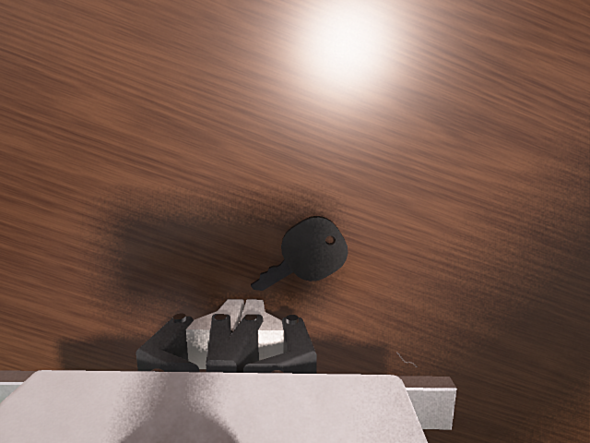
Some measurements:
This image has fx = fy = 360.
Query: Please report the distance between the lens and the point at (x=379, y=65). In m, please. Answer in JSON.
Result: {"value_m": 0.131}
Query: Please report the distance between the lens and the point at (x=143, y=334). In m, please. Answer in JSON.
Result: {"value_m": 0.157}
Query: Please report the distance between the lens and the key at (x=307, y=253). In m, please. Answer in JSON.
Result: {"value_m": 0.145}
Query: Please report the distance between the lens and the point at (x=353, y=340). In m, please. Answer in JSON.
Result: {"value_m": 0.158}
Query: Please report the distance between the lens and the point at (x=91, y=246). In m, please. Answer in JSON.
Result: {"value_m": 0.148}
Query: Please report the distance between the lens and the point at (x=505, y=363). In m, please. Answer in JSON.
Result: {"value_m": 0.160}
